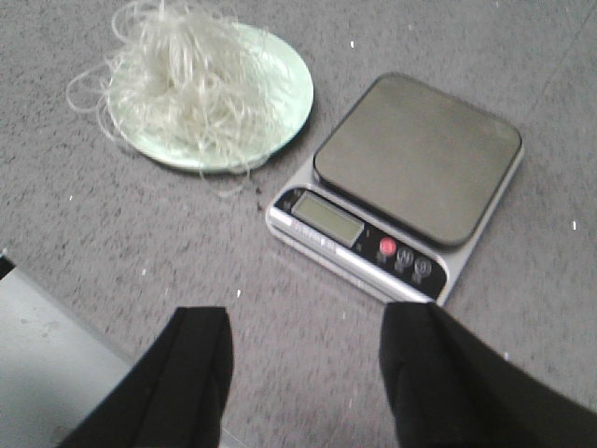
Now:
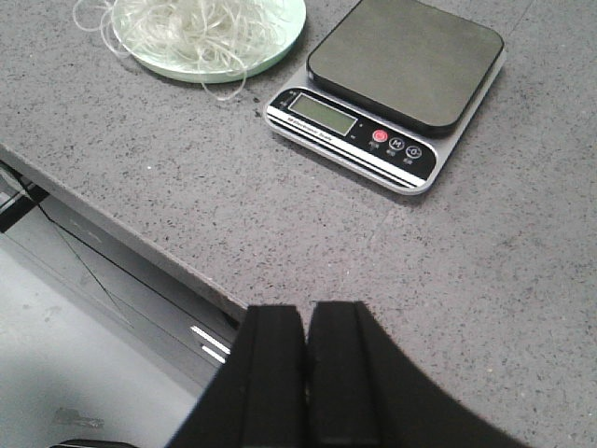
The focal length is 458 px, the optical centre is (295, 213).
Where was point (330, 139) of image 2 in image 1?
[335, 250]
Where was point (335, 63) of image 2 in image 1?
[342, 160]
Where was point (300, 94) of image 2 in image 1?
[305, 195]
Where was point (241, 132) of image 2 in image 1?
[241, 229]
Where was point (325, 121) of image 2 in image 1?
[330, 227]
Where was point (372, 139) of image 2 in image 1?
[379, 252]
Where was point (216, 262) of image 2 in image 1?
hidden
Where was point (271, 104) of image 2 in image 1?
[275, 204]
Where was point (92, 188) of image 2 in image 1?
[84, 296]
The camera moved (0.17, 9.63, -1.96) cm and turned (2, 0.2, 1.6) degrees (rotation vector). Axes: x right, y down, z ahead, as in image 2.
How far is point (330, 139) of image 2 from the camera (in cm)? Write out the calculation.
In image 1: (335, 250)
Lens distortion: small
Corrected for the turn = (335, 250) rotated by (-2, -0.2, -1.6) degrees = (335, 265)
Parallax in y = 265 - 139 = 126 px
Pixels from centre = 265 - 213 = 52 px
Depth = (focal length * move down - pixels from centre * move ahead) / parallax = (458 * 9.63 - 52 * (-1.96)) / 126 = (4410.54 - (-101.92)) / 126 = 4512.46 / 126 = 35.8 cm
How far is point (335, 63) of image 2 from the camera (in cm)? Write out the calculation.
In image 1: (342, 160)
Lens distortion: small
Corrected for the turn = (342, 160) rotated by (-2, -0.2, -1.6) degrees = (339, 175)
Parallax in y = 175 - 63 = 112 px
Pixels from centre = 175 - 213 = -38 px
Depth = (focal length * move down - pixels from centre * move ahead) / parallax = (458 * 9.63 - (-38) * (-1.96)) / 112 = (4410.54 - 74.48) / 112 = 4336.06 / 112 = 38.7 cm
